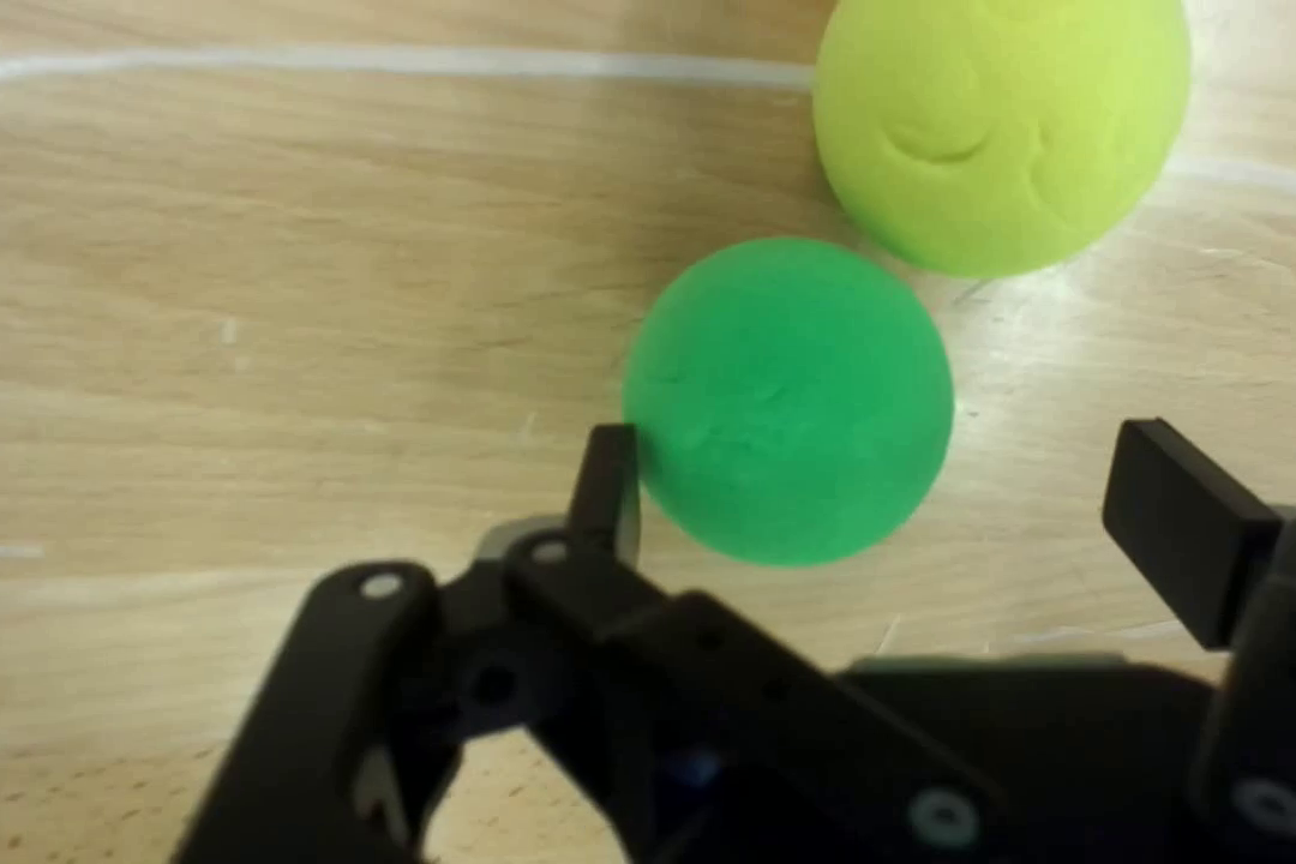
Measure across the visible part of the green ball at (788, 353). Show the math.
Real size ≈ 5.6 cm
Edge pixels: (788, 238), (788, 567)
Size in the image = 567 - 238 = 329 px
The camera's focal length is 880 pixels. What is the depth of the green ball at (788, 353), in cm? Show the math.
Depth = focal length × real size / size in the image = 880 × 5.6 / 329 = 15.0 cm
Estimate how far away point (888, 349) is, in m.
0.14
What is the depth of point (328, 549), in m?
0.18
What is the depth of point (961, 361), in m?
0.20
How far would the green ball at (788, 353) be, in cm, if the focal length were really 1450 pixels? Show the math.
Depth = focal length × real size / size in the image = 1450 × 5.6 / 329 = 24.7 cm
